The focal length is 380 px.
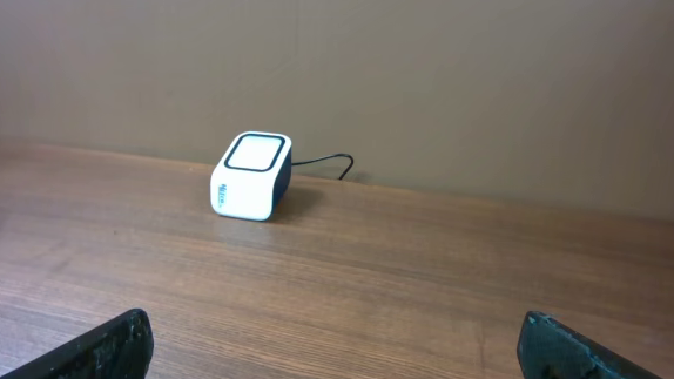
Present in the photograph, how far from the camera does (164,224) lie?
50.3 cm

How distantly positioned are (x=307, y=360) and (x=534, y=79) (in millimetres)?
488

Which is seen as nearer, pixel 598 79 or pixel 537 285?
pixel 537 285

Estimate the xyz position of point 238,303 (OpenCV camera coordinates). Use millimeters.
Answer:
(-96, 112, 373)

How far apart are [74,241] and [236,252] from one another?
20.3cm

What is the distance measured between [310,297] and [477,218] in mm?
290

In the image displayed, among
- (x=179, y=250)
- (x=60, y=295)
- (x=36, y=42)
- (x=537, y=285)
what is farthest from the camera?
(x=36, y=42)

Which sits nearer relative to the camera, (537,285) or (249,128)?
(537,285)

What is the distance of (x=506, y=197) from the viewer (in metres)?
0.622

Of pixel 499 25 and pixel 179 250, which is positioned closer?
pixel 179 250

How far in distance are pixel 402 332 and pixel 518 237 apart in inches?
9.90

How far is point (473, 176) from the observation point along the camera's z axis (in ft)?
2.033

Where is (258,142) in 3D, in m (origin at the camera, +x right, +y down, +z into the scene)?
(-0.115, -0.069, 0.561)

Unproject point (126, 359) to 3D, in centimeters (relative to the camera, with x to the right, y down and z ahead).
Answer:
(-4.7, 3.8, 8.4)

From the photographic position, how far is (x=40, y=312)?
350 mm

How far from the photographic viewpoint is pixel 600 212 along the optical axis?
588 mm

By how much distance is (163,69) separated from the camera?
2.163ft

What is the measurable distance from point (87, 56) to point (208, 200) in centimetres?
37.8

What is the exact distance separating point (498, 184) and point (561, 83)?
0.173 metres

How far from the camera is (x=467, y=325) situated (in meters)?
0.360

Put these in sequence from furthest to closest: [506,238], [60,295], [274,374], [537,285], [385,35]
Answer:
[385,35], [506,238], [537,285], [60,295], [274,374]

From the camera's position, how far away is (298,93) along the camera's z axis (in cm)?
62.5

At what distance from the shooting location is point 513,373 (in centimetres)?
31.1
